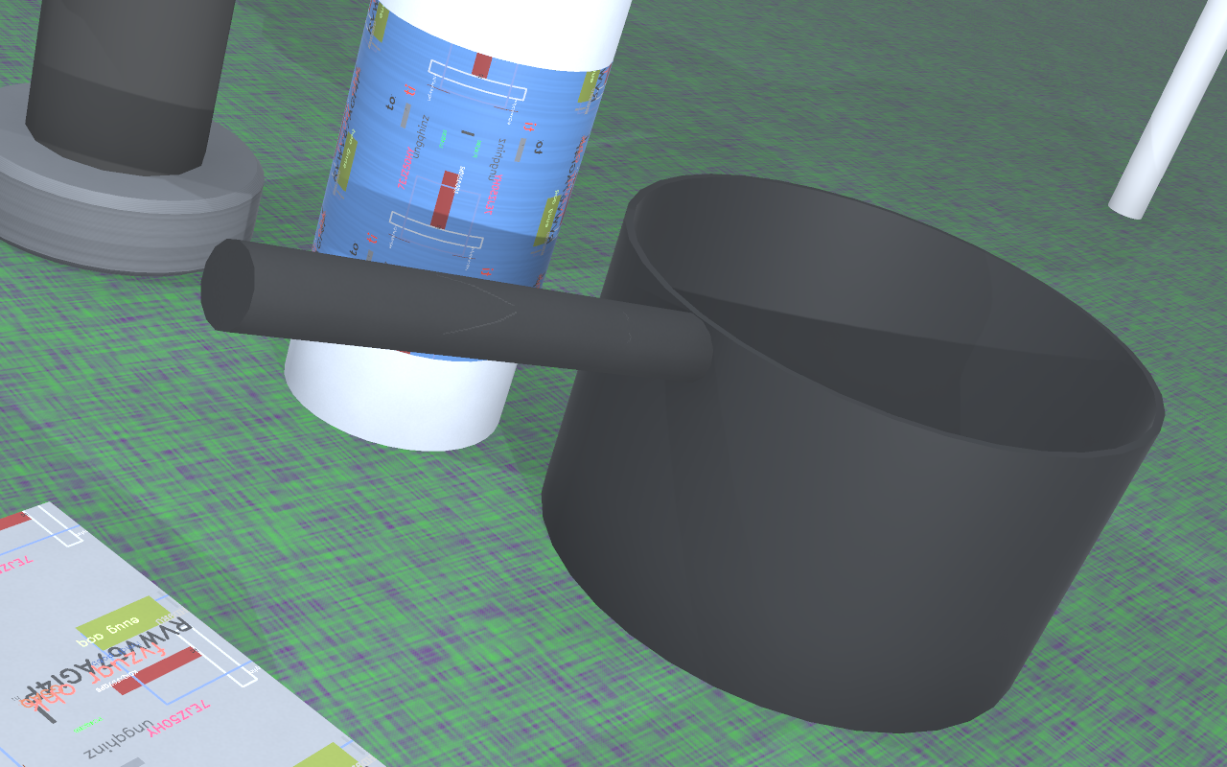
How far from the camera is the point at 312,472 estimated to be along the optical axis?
542mm

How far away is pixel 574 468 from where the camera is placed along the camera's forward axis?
535 mm

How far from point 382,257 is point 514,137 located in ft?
0.214

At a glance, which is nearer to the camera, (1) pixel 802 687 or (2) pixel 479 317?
(2) pixel 479 317

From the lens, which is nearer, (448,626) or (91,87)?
(448,626)

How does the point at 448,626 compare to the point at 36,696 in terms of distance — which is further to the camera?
the point at 448,626

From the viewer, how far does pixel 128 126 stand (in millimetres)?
616

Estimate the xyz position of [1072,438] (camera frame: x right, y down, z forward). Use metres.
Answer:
(0.177, 0.021, 0.586)

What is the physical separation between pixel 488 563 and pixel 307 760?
0.239 metres

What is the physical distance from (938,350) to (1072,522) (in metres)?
0.161

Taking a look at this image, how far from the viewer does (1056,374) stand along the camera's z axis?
599 millimetres

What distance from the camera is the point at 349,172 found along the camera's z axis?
541 millimetres

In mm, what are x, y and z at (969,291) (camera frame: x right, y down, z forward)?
(146, -38, 624)

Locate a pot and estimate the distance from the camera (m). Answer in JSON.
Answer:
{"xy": [770, 467], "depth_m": 0.468}

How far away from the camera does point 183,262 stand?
0.632m

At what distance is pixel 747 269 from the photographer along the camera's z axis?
2.070 feet

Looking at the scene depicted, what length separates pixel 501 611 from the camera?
0.505 m

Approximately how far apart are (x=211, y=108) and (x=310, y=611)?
0.263 meters
